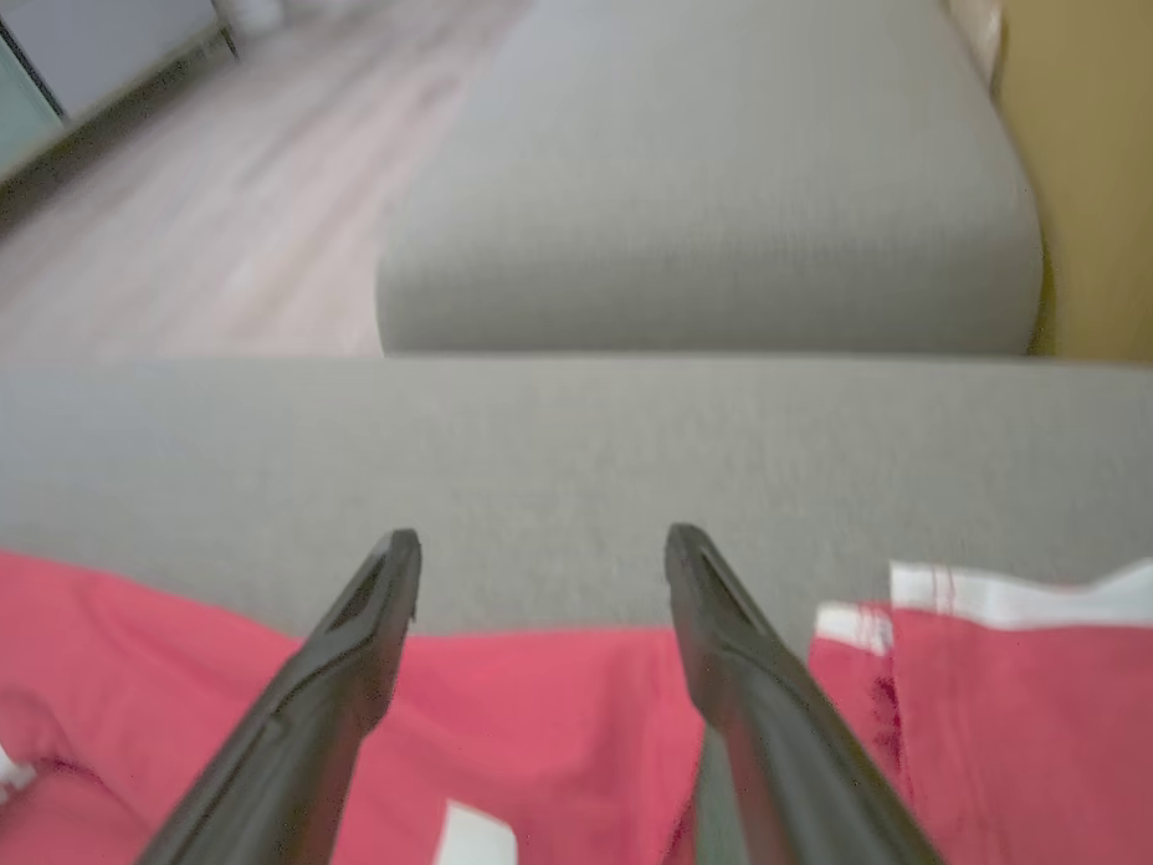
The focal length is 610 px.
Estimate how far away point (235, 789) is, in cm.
6.2
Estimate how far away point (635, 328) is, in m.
0.51
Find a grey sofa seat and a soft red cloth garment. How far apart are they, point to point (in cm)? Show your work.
Grey sofa seat: pixel (722, 182), depth ≈ 48.3 cm
Soft red cloth garment: pixel (539, 731), depth ≈ 19.9 cm
Difference in the image plane ≈ 35.8 cm
Depth difference = 48.3 − 19.9 = 28.4 cm
Straight-line distance = √(difference in the image plane² + depth difference²) = √(35.8² + 28.4²) = 45.7 cm
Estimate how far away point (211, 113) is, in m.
2.11
